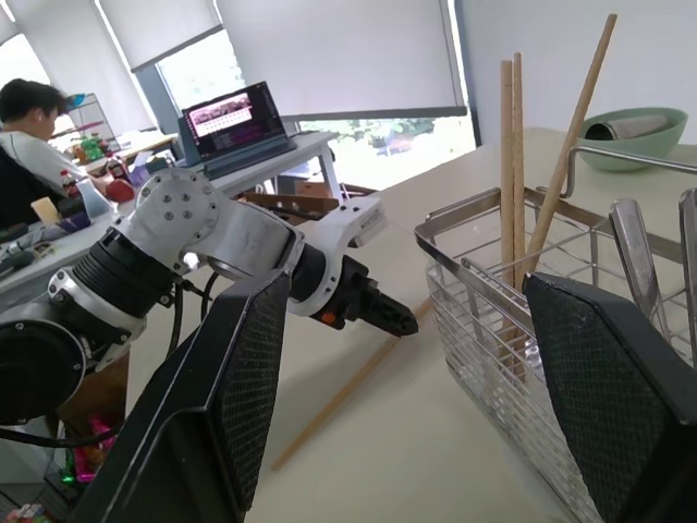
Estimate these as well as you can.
> Estimate how far from the lens the metal spoon at 636,253 is.
16.9 cm
> From this vantage point, how far off is the spot at 260,232?
31.7 cm
> How far is the spot at 561,356 from where the picture was taken?
8.3 cm
> Range to the spot at 368,420?
35.2 cm
> Find the distance between the spot at 527,467 and the camera.
27.9 cm
> From the camera, how far is the spot at 286,474?
33.0 cm
> Could you estimate how far the spot at 480,347 is from the camera?
28.7 cm
